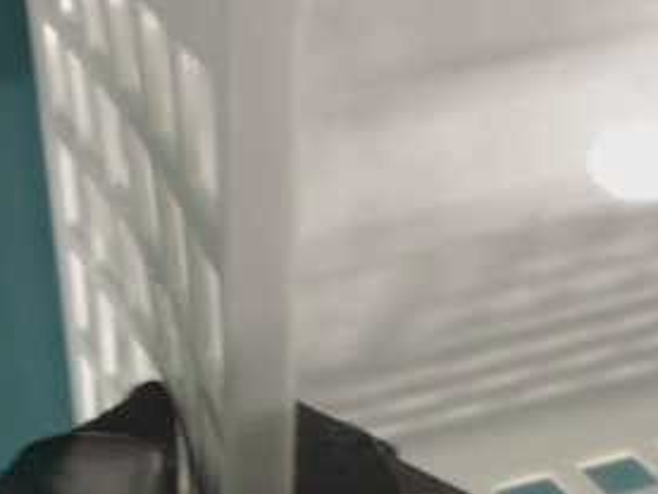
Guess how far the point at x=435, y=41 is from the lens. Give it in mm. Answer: about 220 millimeters
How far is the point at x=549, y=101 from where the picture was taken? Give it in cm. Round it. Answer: about 23 centimeters
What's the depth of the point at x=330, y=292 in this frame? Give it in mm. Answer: about 234 millimeters
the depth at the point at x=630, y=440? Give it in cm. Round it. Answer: about 25 centimeters
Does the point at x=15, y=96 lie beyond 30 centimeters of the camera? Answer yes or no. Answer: no
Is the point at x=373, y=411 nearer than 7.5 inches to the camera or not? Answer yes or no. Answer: no
